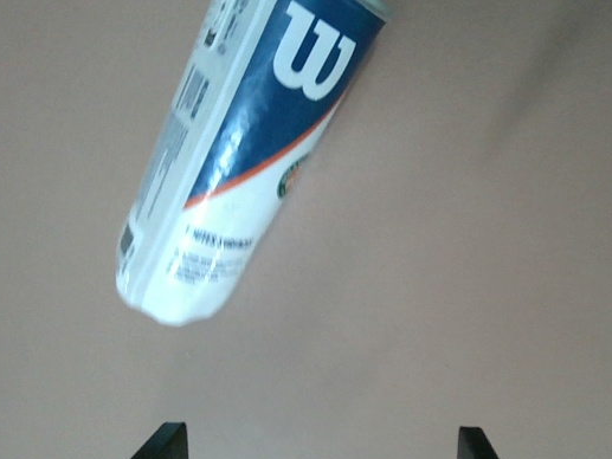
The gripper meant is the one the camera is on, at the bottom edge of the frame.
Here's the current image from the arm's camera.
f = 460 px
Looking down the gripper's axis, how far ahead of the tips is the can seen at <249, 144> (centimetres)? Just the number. 6.1
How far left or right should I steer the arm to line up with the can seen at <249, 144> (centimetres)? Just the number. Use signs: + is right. -3.8
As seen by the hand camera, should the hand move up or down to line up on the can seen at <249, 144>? up
